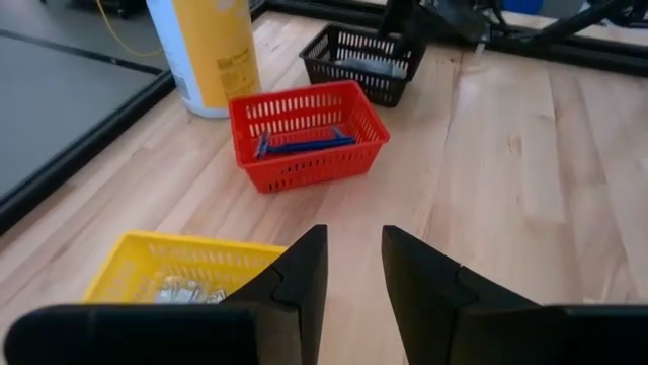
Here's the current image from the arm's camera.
What's the z-distance of the spot at pixel (x=100, y=172) from the camera (centimetres)?
37.0 centimetres.
What's the z-distance of the red bin seen at (x=303, y=174) from the camera (centimetres)?
34.0 centimetres.
What's the z-distance of the spot at pixel (x=516, y=237) from the camera (centimetres)?
32.3 centimetres.
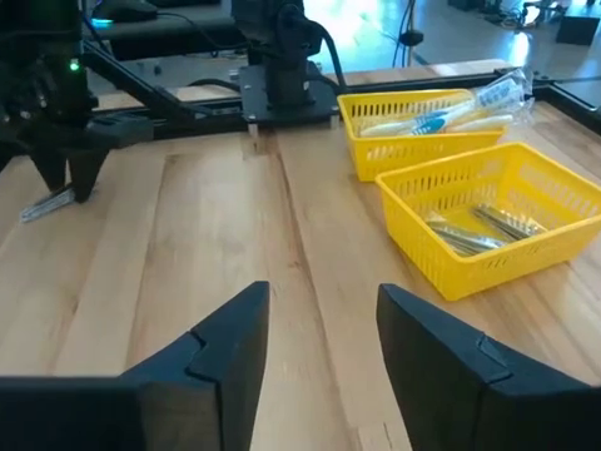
What's the z-distance of the packet seen at (x=50, y=207) from the camera (centimetres)?
40.9 centimetres.
What's the z-distance of the spot at pixel (x=483, y=221) from the camera (centimetres)?
37.0 centimetres.
What's the z-distance of the spot at pixel (x=442, y=133) from the camera (centimetres)?
41.3 centimetres.
